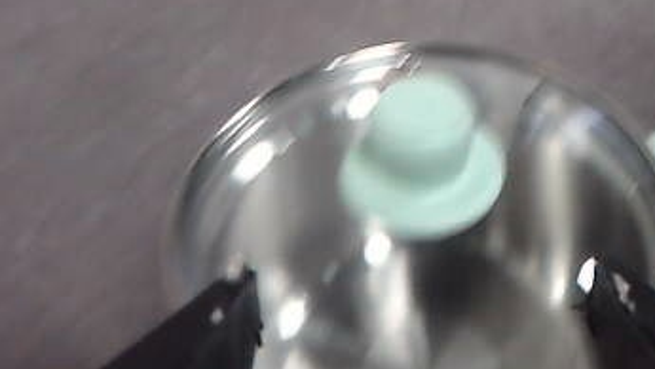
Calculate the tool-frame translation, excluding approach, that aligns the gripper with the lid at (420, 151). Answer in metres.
It's 0.002 metres left and 0.034 metres down in the gripper's frame.

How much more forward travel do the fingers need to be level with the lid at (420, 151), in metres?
The lid at (420, 151) is 0.121 metres ahead.

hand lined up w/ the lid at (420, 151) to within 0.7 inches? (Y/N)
N

